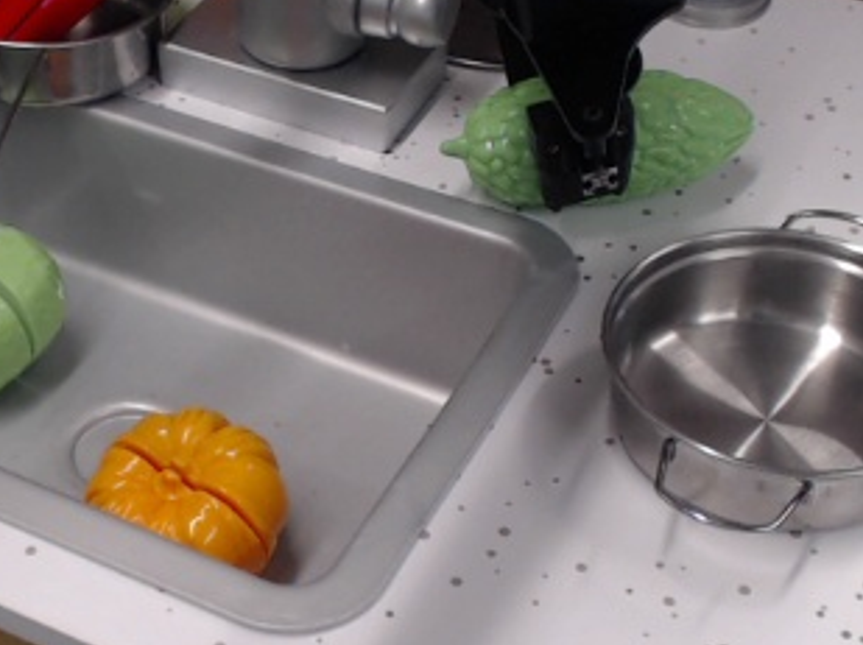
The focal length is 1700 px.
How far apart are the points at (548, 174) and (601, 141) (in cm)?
3.0
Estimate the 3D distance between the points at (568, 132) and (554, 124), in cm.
0.5
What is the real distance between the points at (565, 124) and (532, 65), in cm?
7.4
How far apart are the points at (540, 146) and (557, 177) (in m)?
0.015
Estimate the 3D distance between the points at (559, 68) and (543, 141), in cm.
2.2
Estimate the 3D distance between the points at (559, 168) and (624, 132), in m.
0.022
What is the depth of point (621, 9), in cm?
48.1
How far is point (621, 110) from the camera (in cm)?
48.7
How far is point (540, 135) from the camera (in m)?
0.491
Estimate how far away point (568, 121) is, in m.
0.486
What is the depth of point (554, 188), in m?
0.512
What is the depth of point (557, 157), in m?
0.496
